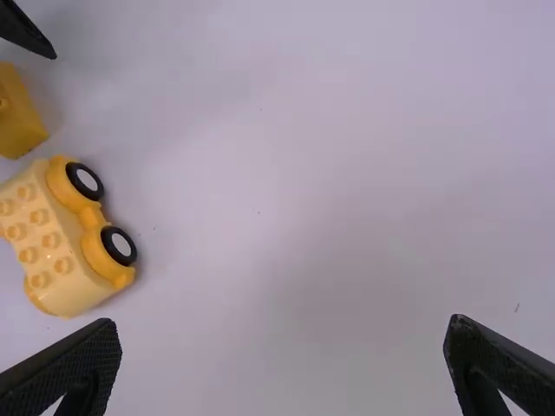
In image coordinates where y increases downward, which object has the bigger y value: the yellow block @ x=23, y=132 or the yellow car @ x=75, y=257?
Answer: the yellow car
If the gripper slid straight sideways into the yellow car, which side of the yellow car, as the camera sees it, would take the hit, left or right?
Answer: right
A horizontal line sweeps up the photo from the bottom edge. Which of the yellow car or the yellow block @ x=23, y=132 does it touch first?
Answer: the yellow car
